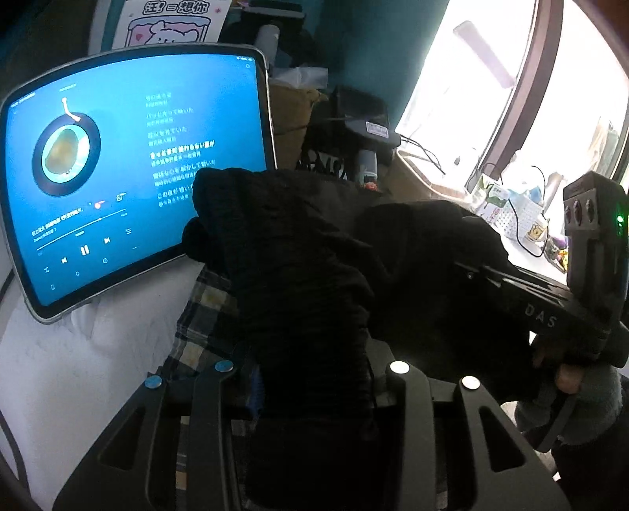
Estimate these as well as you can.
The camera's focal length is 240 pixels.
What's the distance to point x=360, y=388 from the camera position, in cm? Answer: 7.5 centimeters
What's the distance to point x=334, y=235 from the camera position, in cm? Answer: 12.0 centimeters
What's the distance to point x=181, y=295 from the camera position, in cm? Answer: 16.0 centimeters
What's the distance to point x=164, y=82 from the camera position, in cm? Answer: 11.7 centimeters
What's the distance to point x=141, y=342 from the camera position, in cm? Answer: 12.6 centimeters
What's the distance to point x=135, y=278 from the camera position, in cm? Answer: 15.5 centimeters
